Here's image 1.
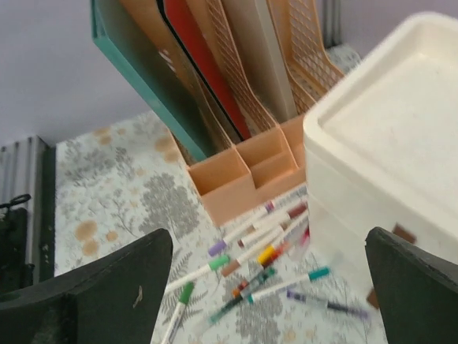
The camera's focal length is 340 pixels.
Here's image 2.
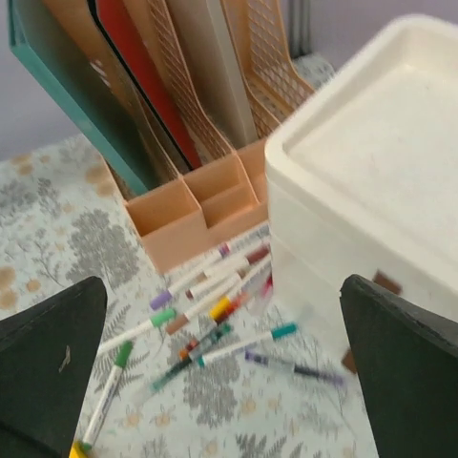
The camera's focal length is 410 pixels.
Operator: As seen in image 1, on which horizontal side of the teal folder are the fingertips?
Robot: Right
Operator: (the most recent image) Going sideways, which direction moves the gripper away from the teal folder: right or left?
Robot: Right
